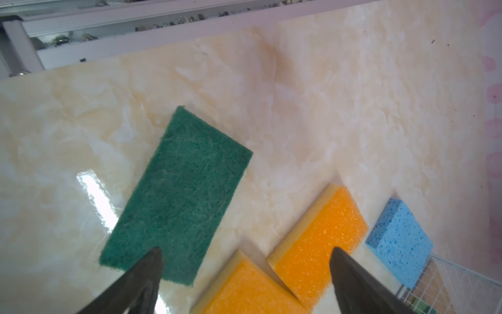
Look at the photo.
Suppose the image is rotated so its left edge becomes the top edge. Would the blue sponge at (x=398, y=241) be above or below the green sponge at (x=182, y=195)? below
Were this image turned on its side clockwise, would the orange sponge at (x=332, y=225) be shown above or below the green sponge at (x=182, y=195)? below
